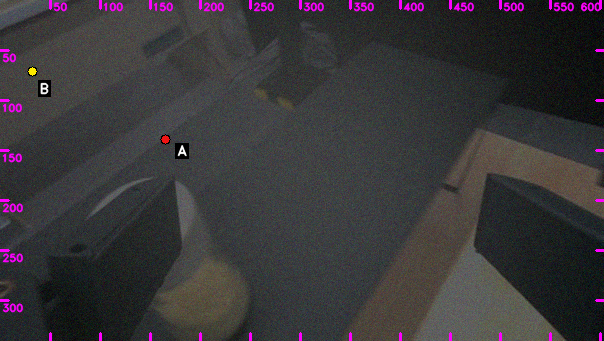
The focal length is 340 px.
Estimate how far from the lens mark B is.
1.23 m.
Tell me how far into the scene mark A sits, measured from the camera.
1.71 m.
